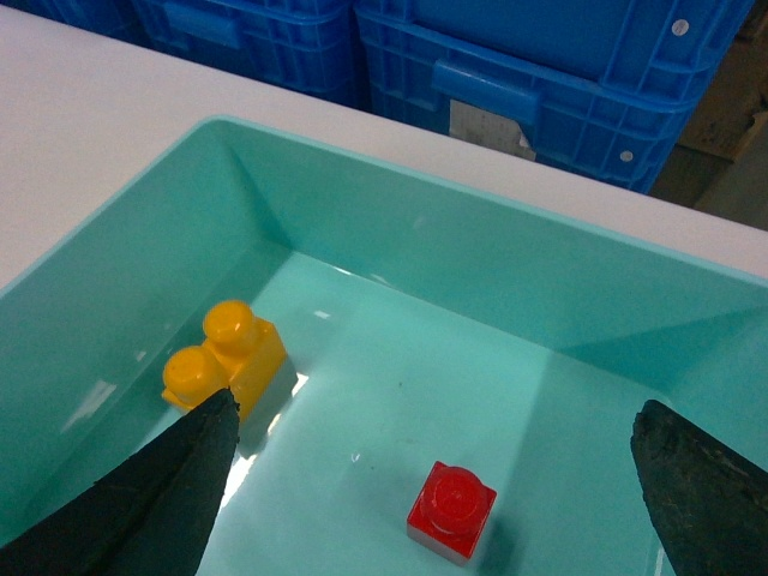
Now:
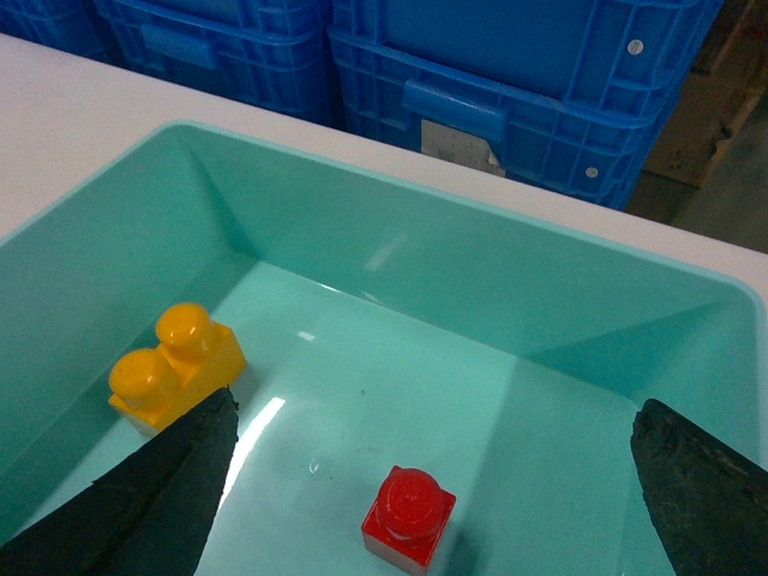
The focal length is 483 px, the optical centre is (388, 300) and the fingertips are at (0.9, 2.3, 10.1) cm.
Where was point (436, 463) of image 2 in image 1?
[474, 456]
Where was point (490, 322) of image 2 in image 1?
[524, 316]
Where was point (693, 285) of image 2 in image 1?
[738, 290]
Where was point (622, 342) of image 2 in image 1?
[659, 341]
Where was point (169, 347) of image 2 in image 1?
[216, 343]
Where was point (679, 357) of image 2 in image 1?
[718, 358]
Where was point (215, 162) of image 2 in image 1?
[251, 156]
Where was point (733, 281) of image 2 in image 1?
out of view
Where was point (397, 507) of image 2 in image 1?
[443, 503]
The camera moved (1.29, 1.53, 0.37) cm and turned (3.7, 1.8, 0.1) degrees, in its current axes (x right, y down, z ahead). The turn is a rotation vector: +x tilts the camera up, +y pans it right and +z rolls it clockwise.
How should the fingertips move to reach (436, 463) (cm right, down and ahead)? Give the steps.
In image 1: (474, 456)
Lens distortion: small
Corrected for the turn = (474, 456) rotated by (-3.7, -1.8, -0.1) degrees = (461, 490)
Shift in y = 490 − 463 = 27 px
Pixels from centre = 490 − 300 = 190 px
Depth = (focal length × move down − pixels from centre × move ahead) / shift = (483 × 1.53 − 190 × 0.37) / 27 = (738.99 − 70.3) / 27 = 668.69 / 27 = 24.8 cm
Right of the camera = (x − centre x) × depth / focal length = (436 − 388) × 24.8 / 483 = 2.5 cm
Down from the camera = (y − centre y) × depth / focal length = (463 − 300) × 24.8 / 483 = 8.4 cm
From the fingertips = (right, down, depth) − fingertips = (2.5, 8.4, 24.8) − (0.9, 2.3, 10.1) = (1.6, 6.1, 14.7) cm
Between the fingers? no
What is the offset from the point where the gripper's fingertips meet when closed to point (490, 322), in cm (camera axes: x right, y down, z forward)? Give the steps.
In image 1: (524, 316)
Lens distortion: small
Corrected for the turn = (524, 316) rotated by (-3.7, -1.8, -0.1) degrees = (508, 347)
Shift in y = 347 − 322 = 25 px
Pixels from centre = 347 − 300 = 47 px
Depth = (focal length × move down − pixels from centre × move ahead) / shift = (483 × 1.53 − 47 × 0.37) / 25 = (738.99 − 17.39) / 25 = 721.6 / 25 = 28.9 cm
Right of the camera = (x − centre x) × depth / focal length = (490 − 388) × 28.9 / 483 = 6.1 cm
Down from the camera = (y − centre y) × depth / focal length = (322 − 300) × 28.9 / 483 = 1.3 cm
From the fingertips = (right, down, depth) − fingertips = (6.1, 1.3, 28.9) − (0.9, 2.3, 10.1) = (5.2, -1.0, 18.8) cm
Between the fingers? no
